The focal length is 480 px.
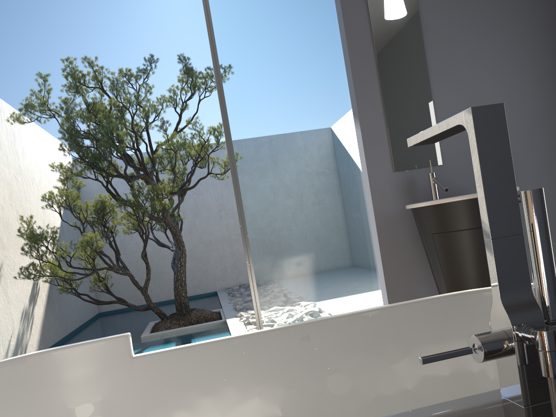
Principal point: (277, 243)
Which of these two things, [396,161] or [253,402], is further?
[396,161]

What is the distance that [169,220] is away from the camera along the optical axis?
19.8ft

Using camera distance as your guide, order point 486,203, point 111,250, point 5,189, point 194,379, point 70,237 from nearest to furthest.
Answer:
point 486,203 → point 194,379 → point 5,189 → point 70,237 → point 111,250

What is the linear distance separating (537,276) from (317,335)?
3.06 ft

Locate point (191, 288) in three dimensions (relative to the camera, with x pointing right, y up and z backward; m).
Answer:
(-1.60, -0.84, -8.94)

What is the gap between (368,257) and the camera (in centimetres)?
336

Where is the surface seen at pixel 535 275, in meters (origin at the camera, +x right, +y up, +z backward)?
(0.39, -0.05, -0.72)

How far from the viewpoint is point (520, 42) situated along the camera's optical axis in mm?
3419

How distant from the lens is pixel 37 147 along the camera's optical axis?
6.72 metres

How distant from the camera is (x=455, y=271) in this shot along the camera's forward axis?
275cm

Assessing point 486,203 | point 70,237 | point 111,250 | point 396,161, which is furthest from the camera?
point 111,250

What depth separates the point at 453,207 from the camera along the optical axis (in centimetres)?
266

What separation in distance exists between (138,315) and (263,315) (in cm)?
512

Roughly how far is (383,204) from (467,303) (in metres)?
1.68

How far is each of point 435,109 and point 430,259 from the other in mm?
1117

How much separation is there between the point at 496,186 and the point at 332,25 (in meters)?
2.98

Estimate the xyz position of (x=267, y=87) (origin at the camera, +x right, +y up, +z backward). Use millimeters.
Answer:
(-68, 1056, -3248)

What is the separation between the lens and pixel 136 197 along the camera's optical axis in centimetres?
552

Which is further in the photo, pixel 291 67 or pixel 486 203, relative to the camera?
pixel 291 67

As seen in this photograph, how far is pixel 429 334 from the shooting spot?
1630mm

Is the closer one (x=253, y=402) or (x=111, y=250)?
(x=253, y=402)

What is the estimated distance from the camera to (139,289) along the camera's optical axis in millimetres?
5925

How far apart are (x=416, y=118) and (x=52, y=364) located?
8.99ft
